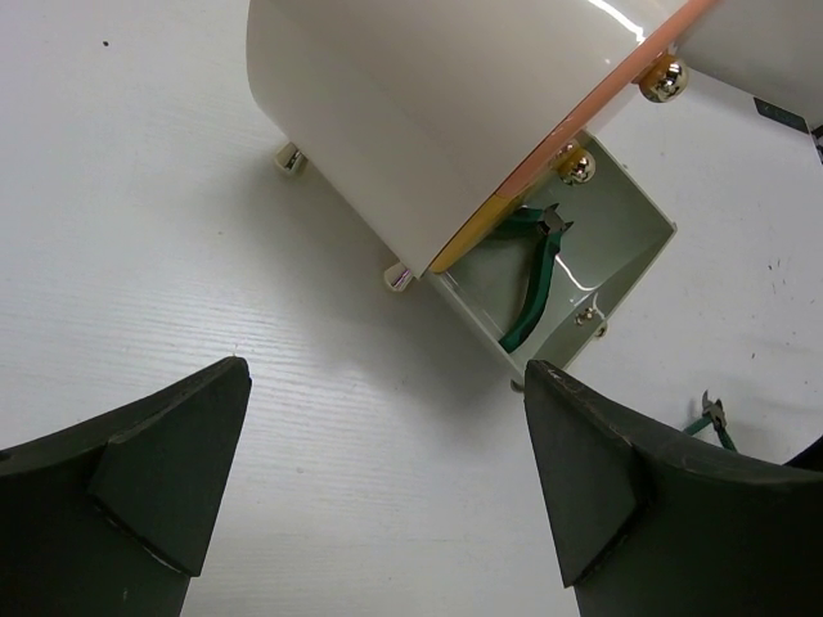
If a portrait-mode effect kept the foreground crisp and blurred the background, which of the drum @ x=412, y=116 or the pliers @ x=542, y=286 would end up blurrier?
the pliers

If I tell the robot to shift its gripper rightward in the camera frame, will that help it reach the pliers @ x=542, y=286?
yes

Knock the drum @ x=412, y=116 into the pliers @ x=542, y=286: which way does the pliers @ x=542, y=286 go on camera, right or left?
right

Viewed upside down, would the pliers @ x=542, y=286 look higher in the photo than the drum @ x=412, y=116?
yes

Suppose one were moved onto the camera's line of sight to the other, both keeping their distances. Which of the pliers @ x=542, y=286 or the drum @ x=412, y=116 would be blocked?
the pliers

